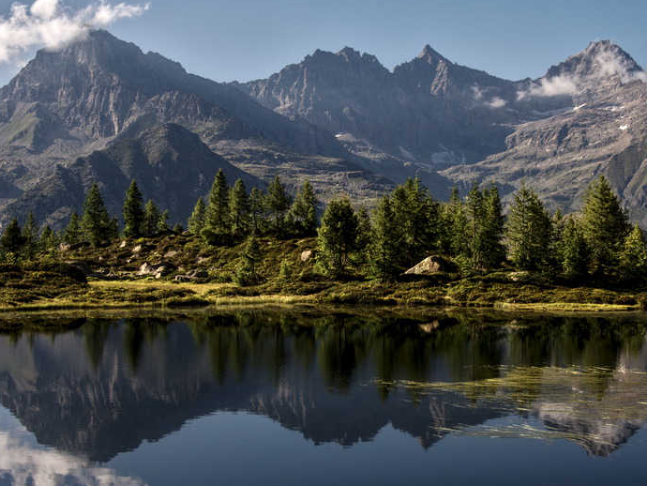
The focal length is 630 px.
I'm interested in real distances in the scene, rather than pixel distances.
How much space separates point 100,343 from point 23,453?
101 ft

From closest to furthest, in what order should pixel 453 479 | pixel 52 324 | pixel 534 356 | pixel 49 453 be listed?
pixel 453 479 < pixel 49 453 < pixel 534 356 < pixel 52 324

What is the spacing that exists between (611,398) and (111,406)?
2548 centimetres

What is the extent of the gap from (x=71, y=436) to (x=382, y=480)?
542 inches

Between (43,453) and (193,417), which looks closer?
(43,453)

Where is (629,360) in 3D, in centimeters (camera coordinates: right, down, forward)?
(2197, 847, 4351)

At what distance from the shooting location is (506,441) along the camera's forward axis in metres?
24.3

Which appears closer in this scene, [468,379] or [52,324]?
[468,379]

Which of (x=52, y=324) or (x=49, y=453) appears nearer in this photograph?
(x=49, y=453)

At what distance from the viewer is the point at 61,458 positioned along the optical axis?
930 inches

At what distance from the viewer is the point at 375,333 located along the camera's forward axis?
61.5 meters

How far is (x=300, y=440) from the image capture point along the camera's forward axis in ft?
84.1

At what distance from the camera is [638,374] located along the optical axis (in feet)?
124

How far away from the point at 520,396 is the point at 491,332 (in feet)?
99.6

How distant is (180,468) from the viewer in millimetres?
22231

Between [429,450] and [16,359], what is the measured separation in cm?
3434

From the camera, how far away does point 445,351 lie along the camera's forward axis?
4894 centimetres

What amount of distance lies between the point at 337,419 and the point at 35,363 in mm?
25807

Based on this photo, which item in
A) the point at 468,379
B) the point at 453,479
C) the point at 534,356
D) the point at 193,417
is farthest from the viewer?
the point at 534,356

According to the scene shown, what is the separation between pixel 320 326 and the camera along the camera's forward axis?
67.7 meters

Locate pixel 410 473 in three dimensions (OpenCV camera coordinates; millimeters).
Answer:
(3012, 8001, 21170)

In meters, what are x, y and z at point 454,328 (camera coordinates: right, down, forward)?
(13.85, 9.13, 65.20)

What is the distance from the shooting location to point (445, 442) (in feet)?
80.4
